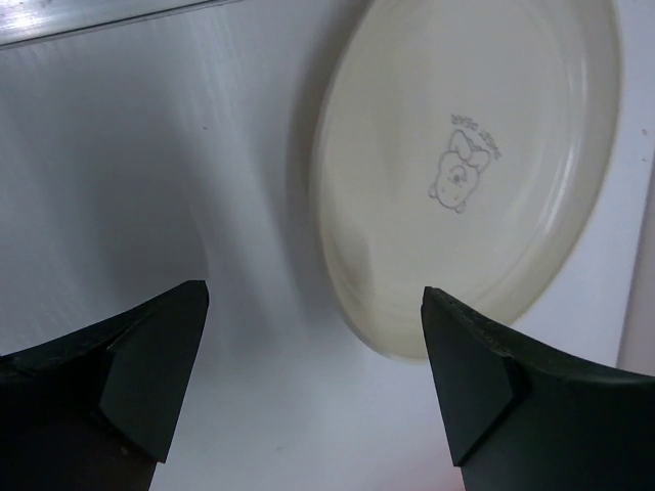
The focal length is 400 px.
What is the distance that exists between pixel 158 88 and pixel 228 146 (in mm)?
29

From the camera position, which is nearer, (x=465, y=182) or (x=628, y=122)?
(x=465, y=182)

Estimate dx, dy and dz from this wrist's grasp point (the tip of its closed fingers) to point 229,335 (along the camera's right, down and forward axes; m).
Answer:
(-0.035, 0.019, 0.020)

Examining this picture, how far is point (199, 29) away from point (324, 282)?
0.11 m

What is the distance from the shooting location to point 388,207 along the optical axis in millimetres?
189

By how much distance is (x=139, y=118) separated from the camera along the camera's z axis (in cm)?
12.7

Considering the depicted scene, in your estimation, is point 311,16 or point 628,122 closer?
point 311,16

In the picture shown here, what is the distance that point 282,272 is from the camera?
0.17 meters

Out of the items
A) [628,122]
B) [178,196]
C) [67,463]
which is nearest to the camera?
[67,463]

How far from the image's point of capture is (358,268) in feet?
0.63

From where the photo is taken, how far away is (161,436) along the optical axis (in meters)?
0.11

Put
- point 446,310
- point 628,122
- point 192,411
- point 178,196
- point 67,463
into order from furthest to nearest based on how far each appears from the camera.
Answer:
point 628,122, point 192,411, point 178,196, point 446,310, point 67,463

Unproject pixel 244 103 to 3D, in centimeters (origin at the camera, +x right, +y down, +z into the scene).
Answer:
(-3.0, -5.2, 14.3)

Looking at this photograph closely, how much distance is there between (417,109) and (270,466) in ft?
0.62

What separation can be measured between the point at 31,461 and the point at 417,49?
179 millimetres

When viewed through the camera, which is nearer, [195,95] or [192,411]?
[195,95]

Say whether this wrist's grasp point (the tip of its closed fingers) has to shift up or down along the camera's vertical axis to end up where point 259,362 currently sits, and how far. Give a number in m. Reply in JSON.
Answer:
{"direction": "down", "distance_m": 0.035}

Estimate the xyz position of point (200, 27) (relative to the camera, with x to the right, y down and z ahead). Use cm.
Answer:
(-4.1, -7.1, 12.8)

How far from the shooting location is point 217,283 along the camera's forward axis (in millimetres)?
159

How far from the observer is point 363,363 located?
0.717 ft

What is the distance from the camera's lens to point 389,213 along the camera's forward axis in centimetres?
19.0

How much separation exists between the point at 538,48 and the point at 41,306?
249 millimetres

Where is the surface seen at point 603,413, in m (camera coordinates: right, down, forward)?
(0.036, 0.021, 0.051)

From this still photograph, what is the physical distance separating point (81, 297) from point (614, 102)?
29.0 centimetres

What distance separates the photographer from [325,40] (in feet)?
0.49

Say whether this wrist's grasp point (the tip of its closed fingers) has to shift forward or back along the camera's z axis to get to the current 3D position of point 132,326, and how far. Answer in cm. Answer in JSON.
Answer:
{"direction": "back", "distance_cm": 5.1}

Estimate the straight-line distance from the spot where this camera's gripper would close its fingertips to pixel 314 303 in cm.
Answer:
3.9
